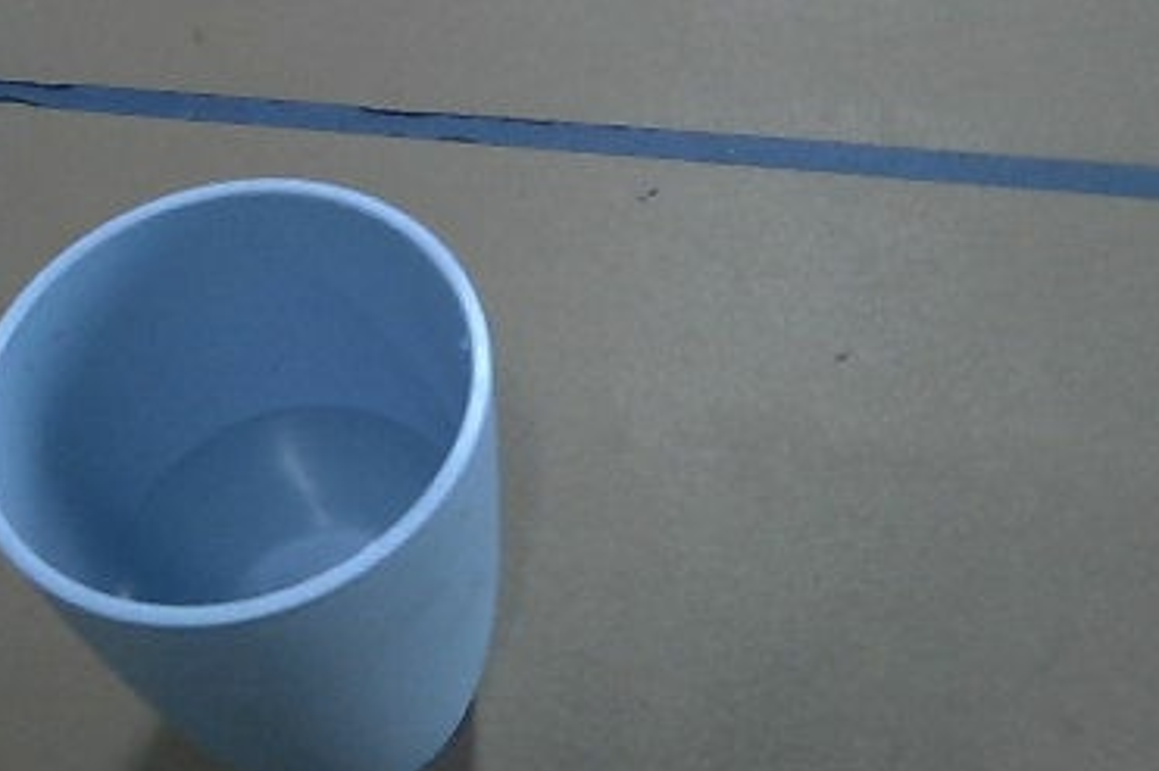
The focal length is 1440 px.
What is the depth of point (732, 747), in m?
0.272
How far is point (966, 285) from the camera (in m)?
0.326
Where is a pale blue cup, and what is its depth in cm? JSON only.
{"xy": [229, 432], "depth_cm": 27.8}
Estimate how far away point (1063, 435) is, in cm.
30.0
